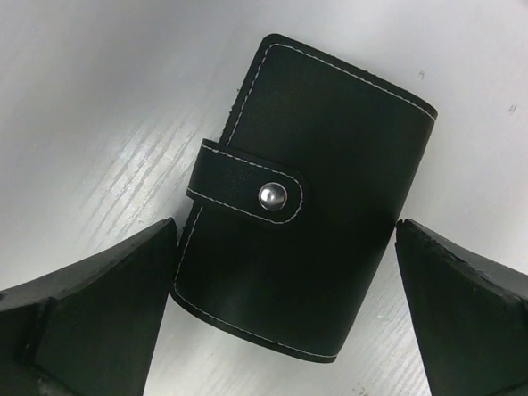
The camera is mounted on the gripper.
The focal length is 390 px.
Question: What lateral offset do the fingertips have to make up to be aligned with the card holder near (300, 184) (metres)?
Answer: Right by 0.005 m

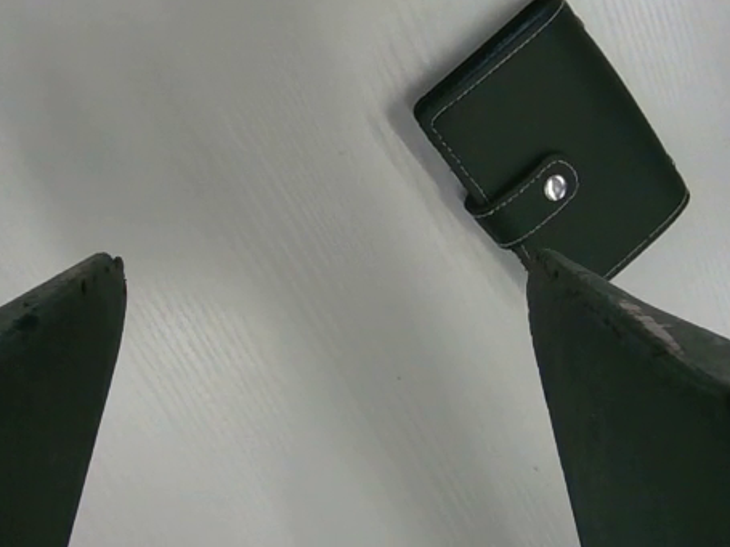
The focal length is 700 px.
Question: What lateral offset do the fingertips have to make up to be aligned with the card holder near (531, 119) (metres)?
Answer: Right by 0.076 m

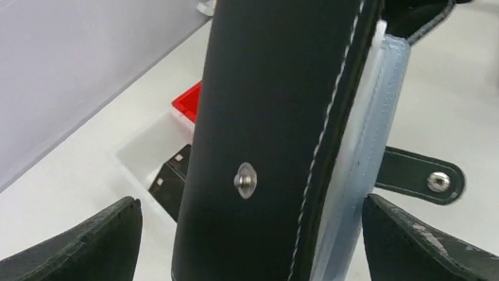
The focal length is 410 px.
Question: What lateral offset do the fingertips have to make up to be aligned with the card holder near (295, 19) (metres)?
Answer: Right by 0.012 m

